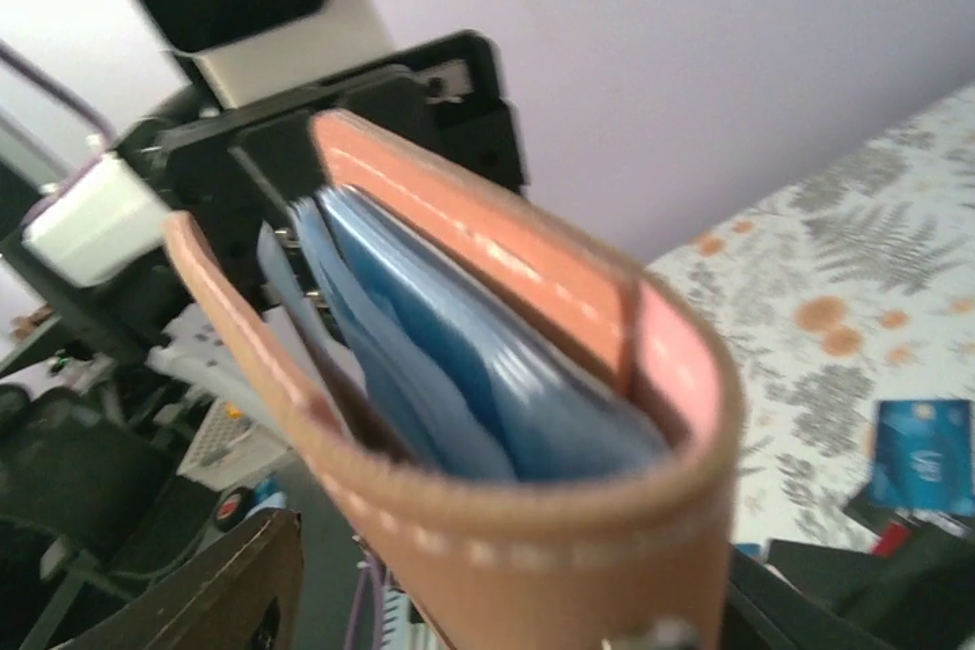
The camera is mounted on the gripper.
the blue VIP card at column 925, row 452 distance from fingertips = 417mm
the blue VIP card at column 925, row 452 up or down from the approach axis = down
